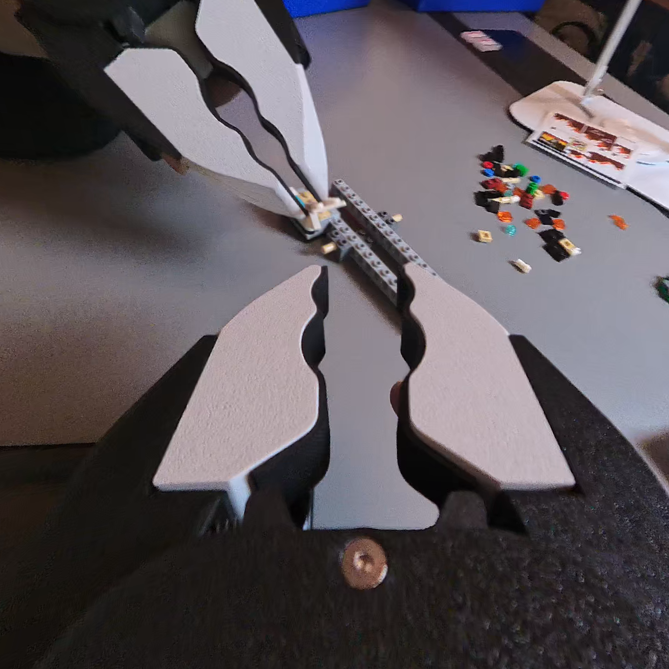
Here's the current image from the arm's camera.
Query: Compare the depth of the spot at (x=362, y=430) and the spot at (x=441, y=100); which is closer to the camera?
Result: spot at (x=362, y=430)
Query: Who is nearer to the camera, the spot at (x=347, y=16) or the spot at (x=365, y=342)?
Result: spot at (x=365, y=342)
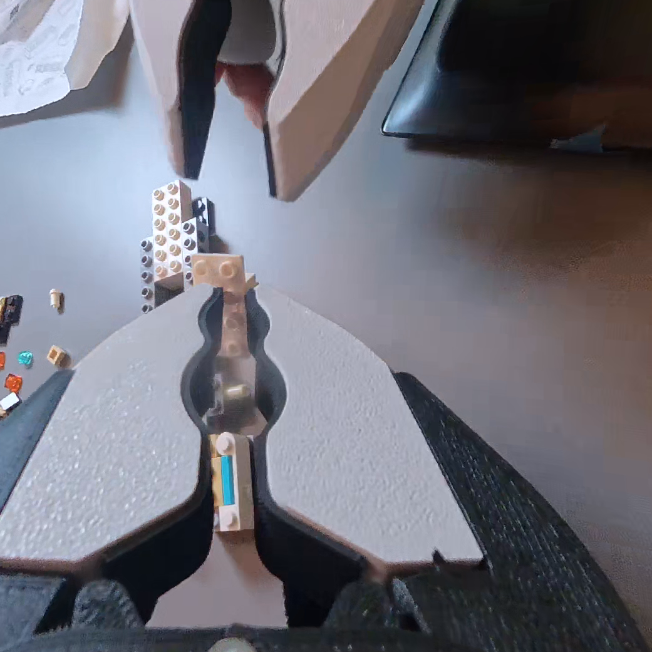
Query: Compare the depth of the spot at (x=379, y=176) and the spot at (x=436, y=510); which is closer to the camera?
Result: spot at (x=436, y=510)
Query: Who is nearer to the camera, the spot at (x=220, y=612) or the spot at (x=17, y=310)?
Result: spot at (x=220, y=612)
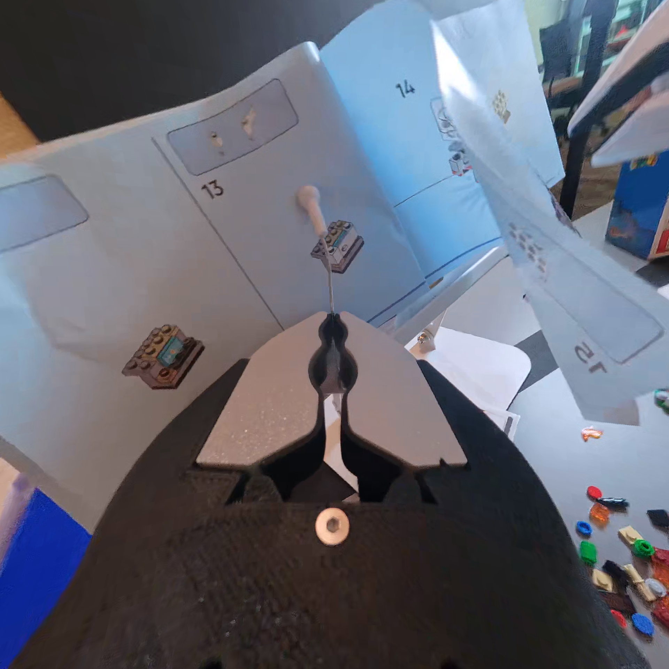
Query: Compare the depth of the spot at (x=548, y=180) and the spot at (x=372, y=369); which is closer to the camera?
Result: spot at (x=372, y=369)
Query: Who is nearer to the camera, the spot at (x=290, y=468) or the spot at (x=313, y=118)?
Result: spot at (x=290, y=468)
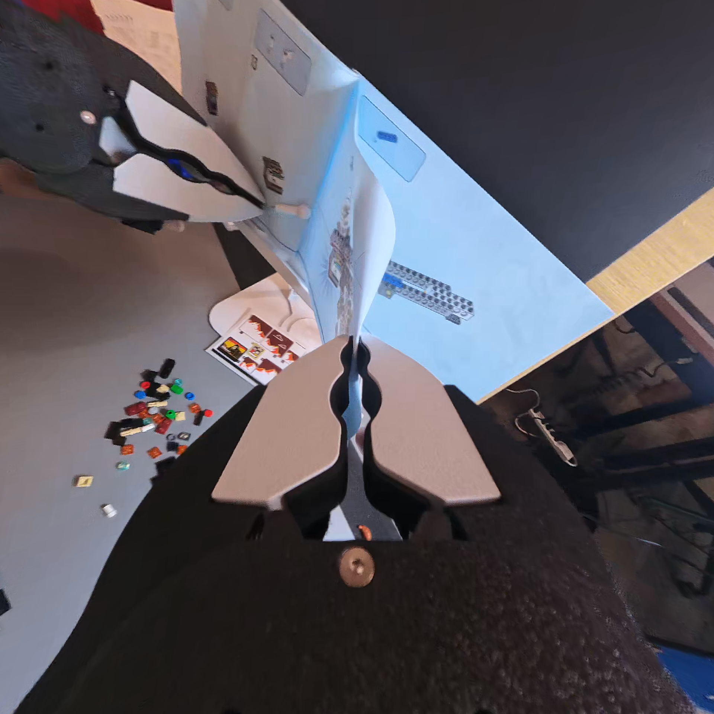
Query: Compare the depth of the spot at (x=316, y=450) and the spot at (x=203, y=164); which is closer to the camera?
Result: spot at (x=316, y=450)
Query: Who is nearer to the camera, the spot at (x=450, y=636) or the spot at (x=645, y=273)?
Result: spot at (x=450, y=636)
